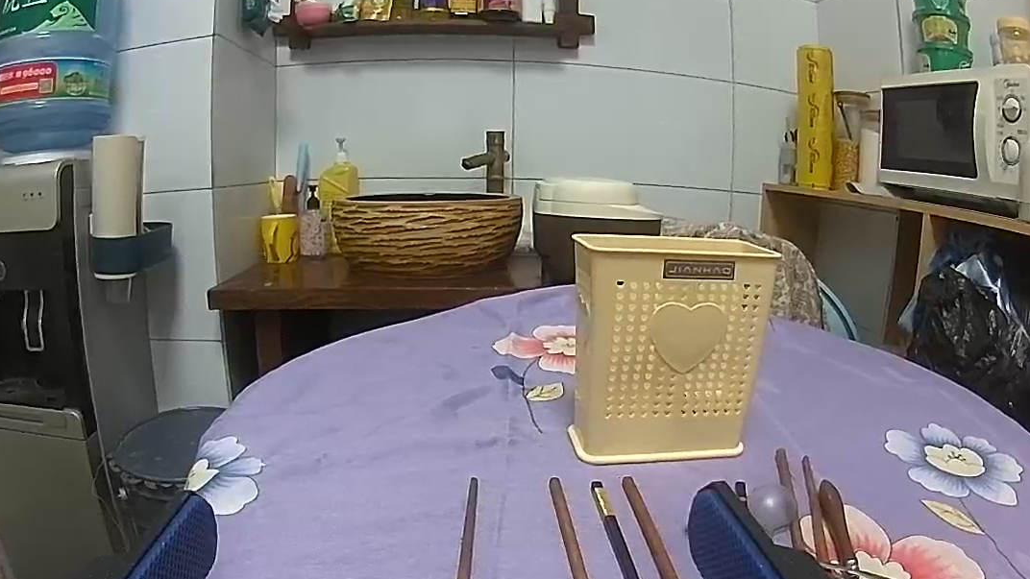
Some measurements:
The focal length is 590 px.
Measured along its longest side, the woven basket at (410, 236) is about 13.6 inches.
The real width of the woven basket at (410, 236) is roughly 5.7 inches.
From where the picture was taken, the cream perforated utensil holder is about 14.6 inches away.
